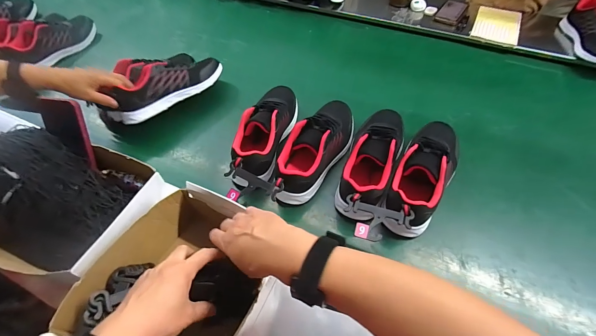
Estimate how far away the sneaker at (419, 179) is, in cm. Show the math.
Edge pixels: (449, 124), (393, 233)
Real size across the view ≈ 22.4 cm
Size in the image = √((449 - 393)² + (233 - 124)²) = 123 px
Focal length ≈ 290 px
Distance from the camera = focal length · real size / size in the image = 290 · 22.4 / 123 = 52.8 cm
